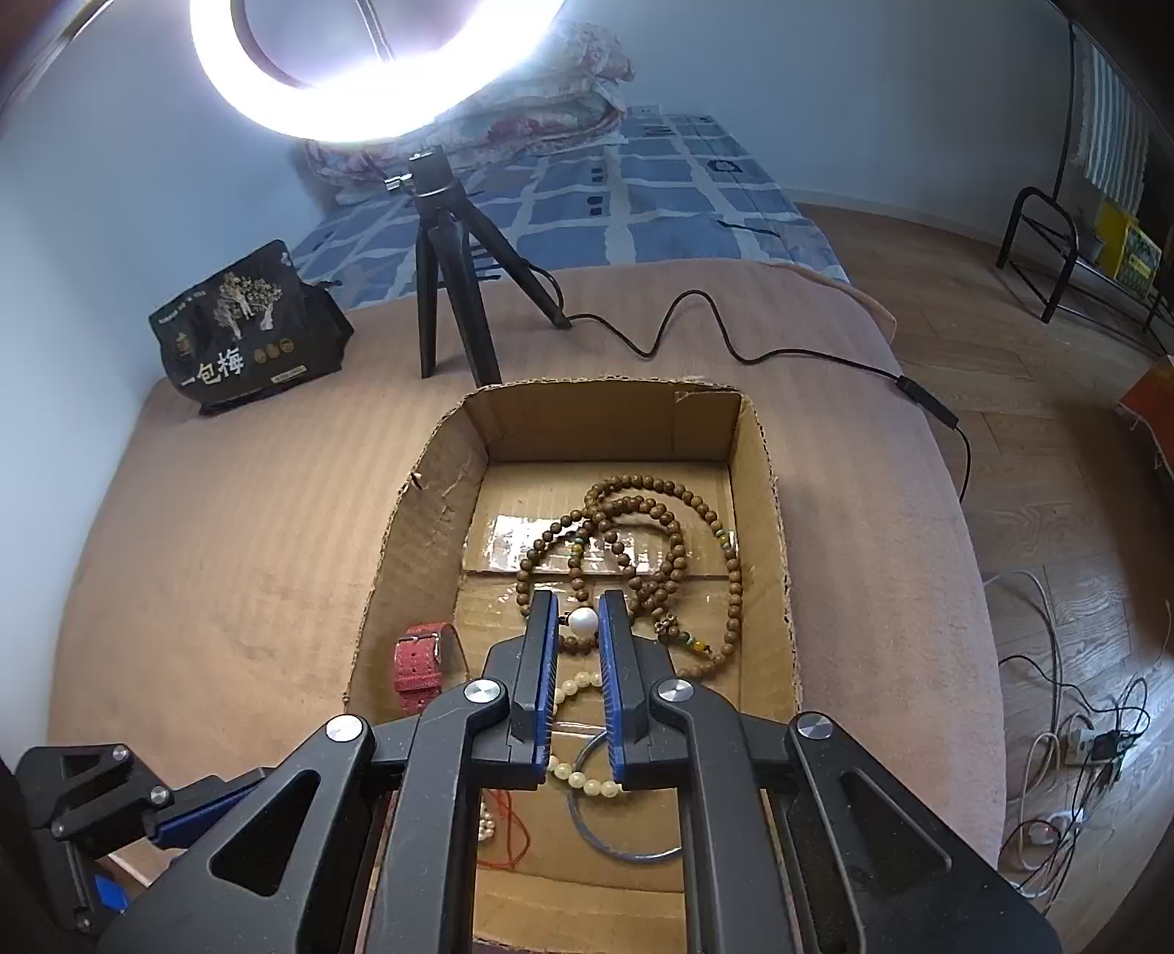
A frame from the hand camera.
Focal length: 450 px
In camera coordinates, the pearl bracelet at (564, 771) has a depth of 0.173 m.
